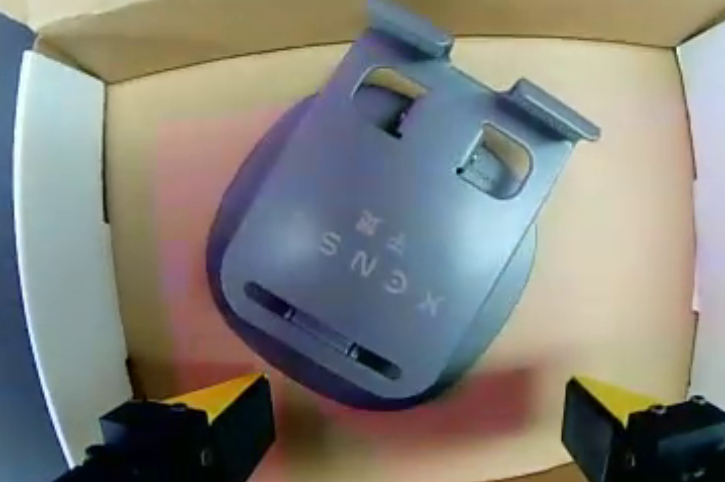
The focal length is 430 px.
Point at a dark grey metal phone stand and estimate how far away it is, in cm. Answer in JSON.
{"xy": [378, 243], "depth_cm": 8.9}
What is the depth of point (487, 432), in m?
0.11
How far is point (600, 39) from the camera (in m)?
0.11
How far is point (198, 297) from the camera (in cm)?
10.9
